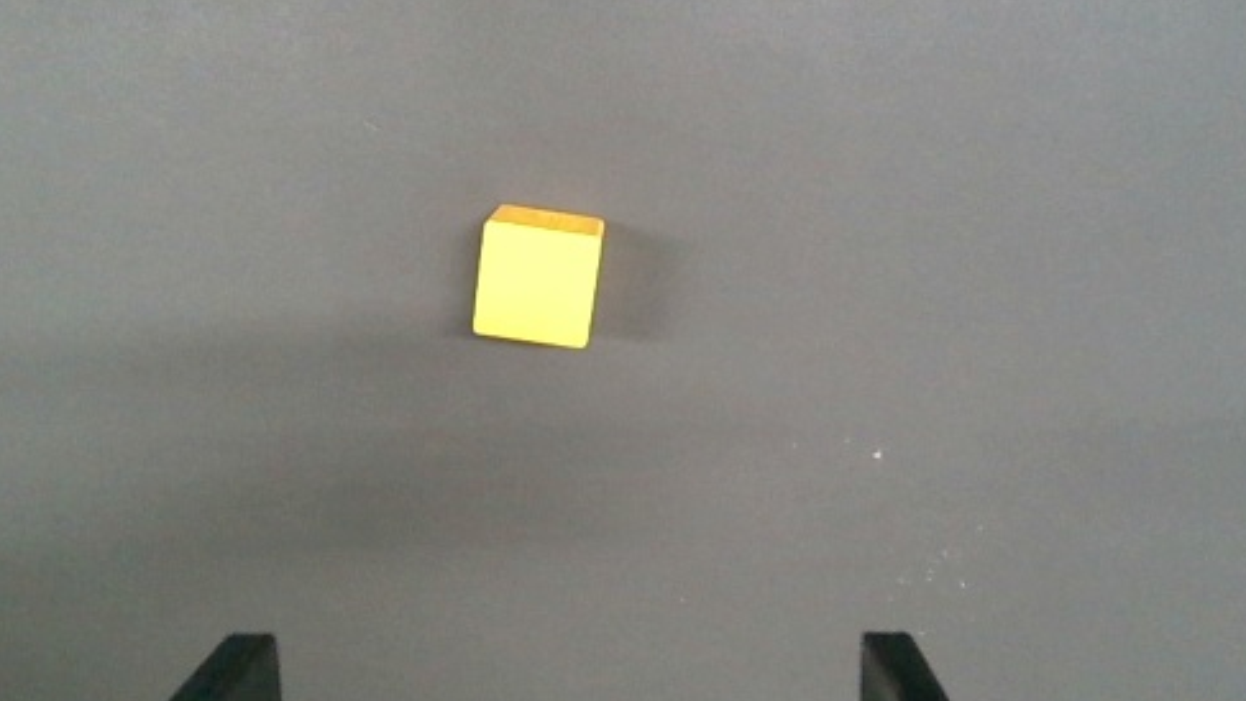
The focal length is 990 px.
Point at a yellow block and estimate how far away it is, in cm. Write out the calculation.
Position in the image: (538, 262)
Edge pixels: (478, 268), (595, 283)
Apparent span = sqrt((595 - 478)^2 + (283 - 268)^2) = 118 px
Physical span: about 5.0 cm
Depth = focal length * physical span / apparent span = 990 * 5.0 / 118 = 41.9 cm
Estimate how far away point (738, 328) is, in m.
0.479
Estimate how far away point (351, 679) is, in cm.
52.8
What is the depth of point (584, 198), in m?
0.463
